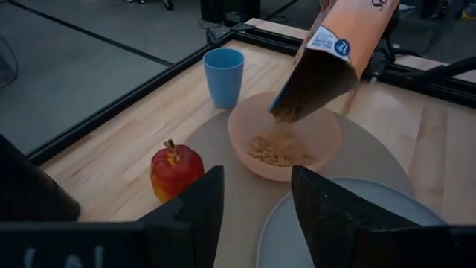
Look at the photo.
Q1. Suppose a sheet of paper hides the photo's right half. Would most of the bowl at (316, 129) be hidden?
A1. yes

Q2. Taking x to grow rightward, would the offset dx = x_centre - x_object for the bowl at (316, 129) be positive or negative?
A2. negative

